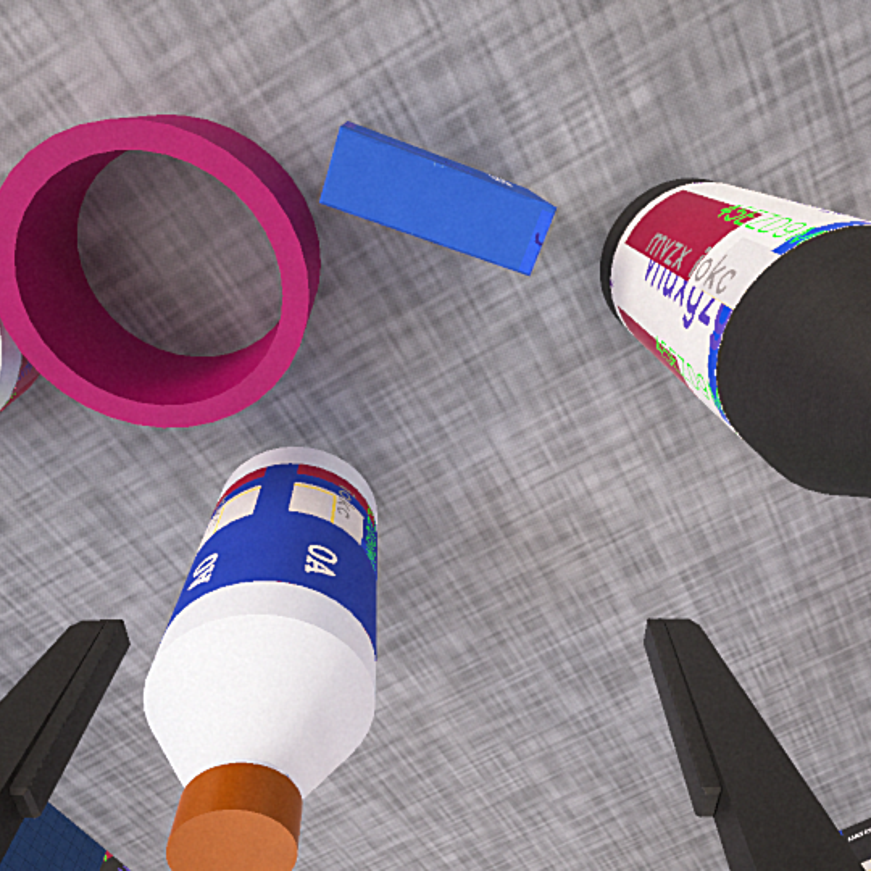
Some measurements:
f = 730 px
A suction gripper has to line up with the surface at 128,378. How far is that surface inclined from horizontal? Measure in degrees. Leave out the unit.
90
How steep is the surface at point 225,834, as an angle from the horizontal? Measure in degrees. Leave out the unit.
0
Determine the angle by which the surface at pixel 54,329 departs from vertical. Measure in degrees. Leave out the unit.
0
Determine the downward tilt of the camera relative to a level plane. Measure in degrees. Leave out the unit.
65
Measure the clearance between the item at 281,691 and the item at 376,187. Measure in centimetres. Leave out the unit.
10.0
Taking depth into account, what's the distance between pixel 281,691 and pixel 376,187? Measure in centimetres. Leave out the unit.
14.0
